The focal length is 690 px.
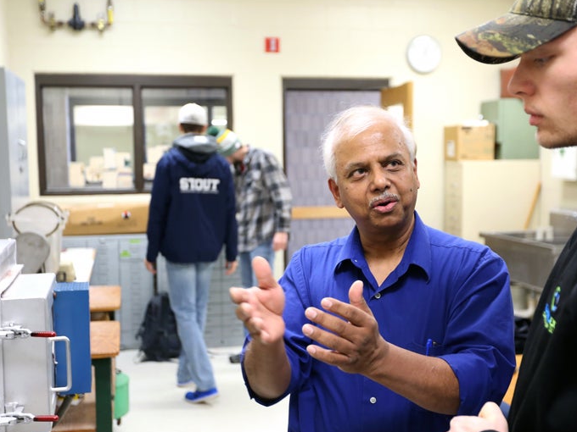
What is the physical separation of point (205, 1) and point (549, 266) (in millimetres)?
3475

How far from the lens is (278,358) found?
1332 mm

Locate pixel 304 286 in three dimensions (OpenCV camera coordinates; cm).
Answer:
(4, 16, 158)

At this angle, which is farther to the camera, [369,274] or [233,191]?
[233,191]

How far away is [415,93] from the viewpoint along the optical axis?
6238mm

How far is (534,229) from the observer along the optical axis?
18.9ft

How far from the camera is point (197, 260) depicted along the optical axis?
4.37 m

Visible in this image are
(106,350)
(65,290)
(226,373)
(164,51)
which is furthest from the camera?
(164,51)

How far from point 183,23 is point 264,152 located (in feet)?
5.26

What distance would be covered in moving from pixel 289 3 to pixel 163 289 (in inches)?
104

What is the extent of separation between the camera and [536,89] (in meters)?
0.89

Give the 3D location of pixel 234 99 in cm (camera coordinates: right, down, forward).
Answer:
(-46, -99, 596)

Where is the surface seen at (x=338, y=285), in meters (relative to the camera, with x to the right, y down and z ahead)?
(0.11, 0.15, 1.54)

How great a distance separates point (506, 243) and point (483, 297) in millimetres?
4056

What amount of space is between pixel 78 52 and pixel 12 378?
457 centimetres

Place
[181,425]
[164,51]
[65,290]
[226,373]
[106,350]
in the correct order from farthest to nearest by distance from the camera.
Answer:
[164,51]
[226,373]
[181,425]
[106,350]
[65,290]

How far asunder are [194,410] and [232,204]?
1.32m

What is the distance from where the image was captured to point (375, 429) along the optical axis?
142cm

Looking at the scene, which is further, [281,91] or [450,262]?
[281,91]

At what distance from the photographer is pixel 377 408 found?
4.69 ft

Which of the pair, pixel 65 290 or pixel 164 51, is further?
pixel 164 51

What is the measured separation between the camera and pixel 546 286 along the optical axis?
951 millimetres

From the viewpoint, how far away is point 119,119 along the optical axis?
6010 millimetres
